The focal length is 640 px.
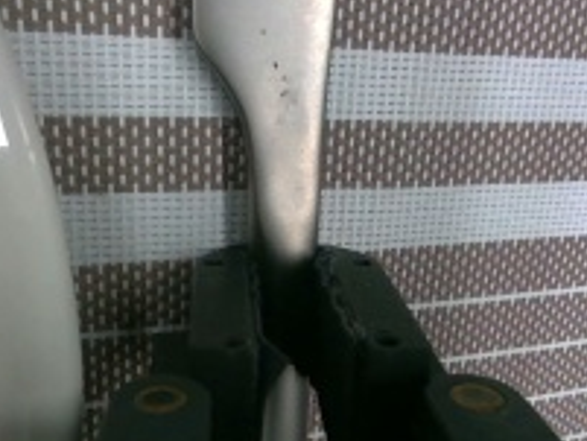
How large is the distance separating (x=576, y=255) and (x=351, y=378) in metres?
0.082

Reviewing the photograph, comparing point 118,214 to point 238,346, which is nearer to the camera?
point 238,346

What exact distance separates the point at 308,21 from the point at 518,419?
0.167ft

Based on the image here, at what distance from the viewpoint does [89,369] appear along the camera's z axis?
0.319ft

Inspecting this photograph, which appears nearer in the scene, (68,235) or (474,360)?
(68,235)

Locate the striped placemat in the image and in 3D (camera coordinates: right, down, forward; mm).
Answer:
(559, 132), at (49, -16, 125)

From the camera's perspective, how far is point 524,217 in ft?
0.417

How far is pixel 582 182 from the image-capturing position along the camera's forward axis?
0.430ft

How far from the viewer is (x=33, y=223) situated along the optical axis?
57 mm

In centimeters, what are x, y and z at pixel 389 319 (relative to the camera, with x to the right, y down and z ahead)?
(1.1, 1.2, 7.7)

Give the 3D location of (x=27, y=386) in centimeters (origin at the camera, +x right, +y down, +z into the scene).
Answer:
(-2.7, 1.7, 6.2)

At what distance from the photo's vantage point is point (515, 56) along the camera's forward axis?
11.7 centimetres

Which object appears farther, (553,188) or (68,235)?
(553,188)

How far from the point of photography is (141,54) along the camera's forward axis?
9.0 centimetres

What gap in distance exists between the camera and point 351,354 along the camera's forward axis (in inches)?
2.86

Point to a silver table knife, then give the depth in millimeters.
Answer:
[270, 74], 79 millimeters

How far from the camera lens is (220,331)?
7.2 centimetres

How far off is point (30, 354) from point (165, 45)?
1.95 inches

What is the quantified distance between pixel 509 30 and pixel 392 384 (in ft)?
0.233
